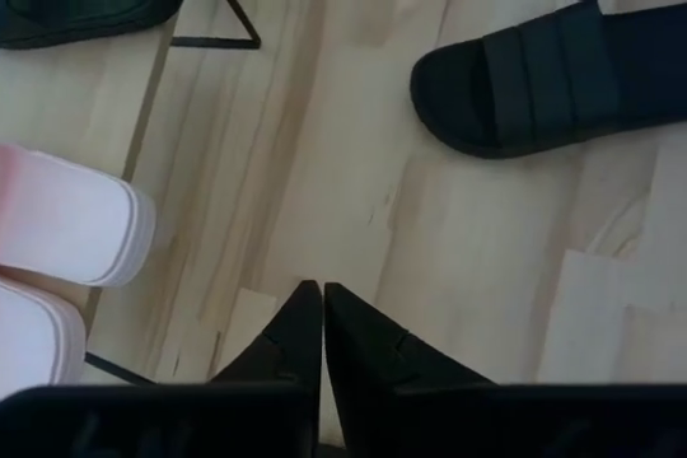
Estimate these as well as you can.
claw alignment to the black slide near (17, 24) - Left 23 centimetres, up 10 centimetres.
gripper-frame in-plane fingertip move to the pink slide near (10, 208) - Left 21 centimetres, down 3 centimetres.
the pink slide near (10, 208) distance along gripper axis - 20 centimetres.
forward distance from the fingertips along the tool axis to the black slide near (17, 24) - 27 centimetres.
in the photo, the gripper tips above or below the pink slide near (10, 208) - Below.
